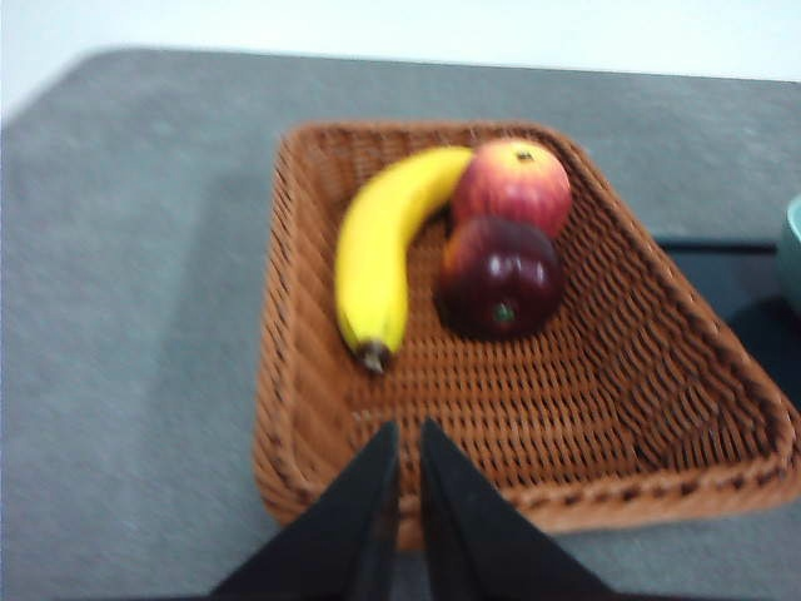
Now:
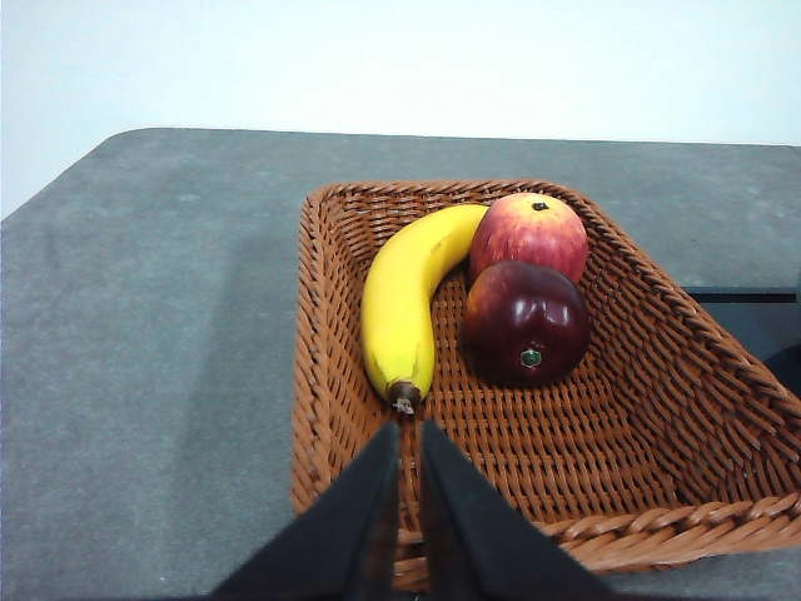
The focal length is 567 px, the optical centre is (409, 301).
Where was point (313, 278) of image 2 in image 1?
[285, 229]
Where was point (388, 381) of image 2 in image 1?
[359, 340]
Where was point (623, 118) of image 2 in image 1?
[624, 48]
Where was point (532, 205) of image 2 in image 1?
[517, 157]
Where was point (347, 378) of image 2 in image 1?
[317, 332]
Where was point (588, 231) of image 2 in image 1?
[573, 180]
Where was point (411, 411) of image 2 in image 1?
[380, 369]
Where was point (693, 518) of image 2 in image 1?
[644, 486]
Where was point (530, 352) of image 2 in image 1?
[502, 309]
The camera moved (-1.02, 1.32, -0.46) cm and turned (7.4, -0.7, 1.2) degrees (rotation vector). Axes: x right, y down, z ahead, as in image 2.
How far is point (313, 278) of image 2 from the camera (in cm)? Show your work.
Match in image 1: (285, 229)
Lens distortion: small
Corrected for the turn = (285, 229) rotated by (-7.4, 0.7, -1.2) degrees = (292, 305)
Disparity in y = 305 − 278 = 27 px
Pixels from centre = 305 − 301 = 4 px
Depth = (focal length × move down − pixels from centre × move ahead) ÷ disparity = (567 × 1.32 − 4 × (-0.46)) ÷ 27 = (748.44 − (-1.84)) ÷ 27 = 750.28 ÷ 27 = 27.8 cm
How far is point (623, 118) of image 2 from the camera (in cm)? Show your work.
Match in image 1: (624, 48)
Lens distortion: small
Corrected for the turn = (624, 48) rotated by (-7.4, 0.7, -1.2) degrees = (617, 126)
Disparity in y = 126 − 118 = 8 px, too small to triangulate
Depth by eye ≈ 72.7 cm
